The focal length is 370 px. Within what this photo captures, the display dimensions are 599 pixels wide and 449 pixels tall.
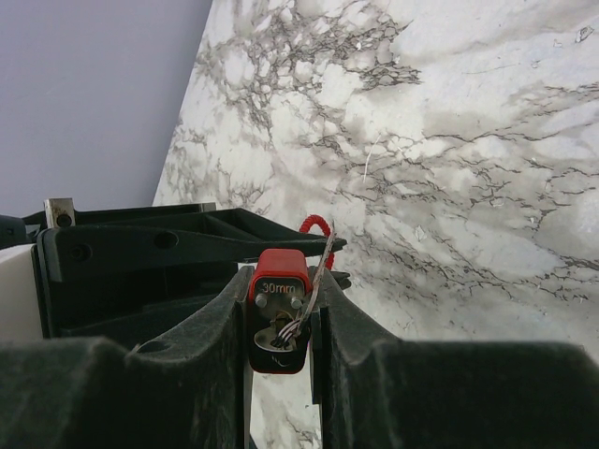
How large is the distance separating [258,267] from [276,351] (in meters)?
0.026

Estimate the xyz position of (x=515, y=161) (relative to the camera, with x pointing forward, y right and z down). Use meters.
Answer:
(0.217, 0.127, -0.039)

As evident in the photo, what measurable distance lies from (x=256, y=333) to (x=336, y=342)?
4.4 cm

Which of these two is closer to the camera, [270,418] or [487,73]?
[487,73]

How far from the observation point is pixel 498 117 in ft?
0.752

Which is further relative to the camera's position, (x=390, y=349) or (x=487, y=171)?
(x=487, y=171)

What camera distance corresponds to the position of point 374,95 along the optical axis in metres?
0.316

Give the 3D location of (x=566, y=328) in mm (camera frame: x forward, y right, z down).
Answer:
(186, 135, 52)

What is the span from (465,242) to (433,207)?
3.4 centimetres

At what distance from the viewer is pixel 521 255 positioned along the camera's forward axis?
20.7 cm

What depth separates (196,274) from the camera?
7.44 inches

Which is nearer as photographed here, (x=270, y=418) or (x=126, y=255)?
(x=126, y=255)

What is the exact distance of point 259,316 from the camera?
11.1 centimetres

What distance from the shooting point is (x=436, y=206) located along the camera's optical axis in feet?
0.834

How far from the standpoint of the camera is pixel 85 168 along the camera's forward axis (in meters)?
0.710

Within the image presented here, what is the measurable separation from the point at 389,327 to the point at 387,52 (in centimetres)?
22.5

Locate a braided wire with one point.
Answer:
(314, 290)

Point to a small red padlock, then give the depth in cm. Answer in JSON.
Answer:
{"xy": [279, 281], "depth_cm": 11.1}

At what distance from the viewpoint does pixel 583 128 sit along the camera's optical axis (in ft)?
0.633
